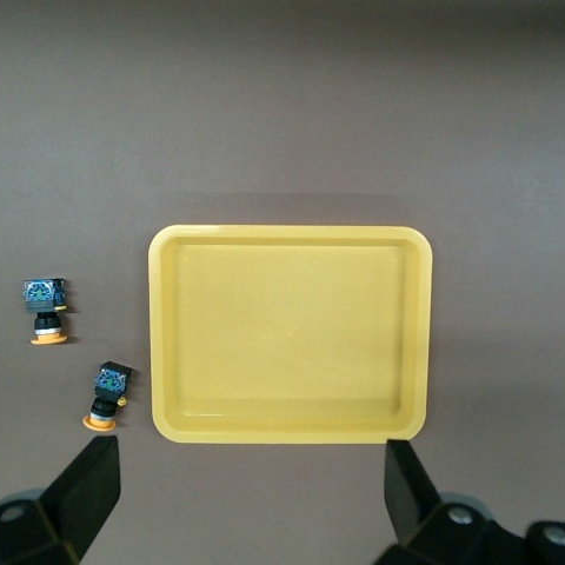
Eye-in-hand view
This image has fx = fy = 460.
### What's the yellow tray's width, in inches? Leave out the unit.
13.2

### What distance is there between the yellow tray near (291,233) and the yellow buttons near (45,311), in inches? Leave out the unit.
12.1

### How far off is the yellow buttons from whoever took this picture, in inches? Leave out the unit.
21.2

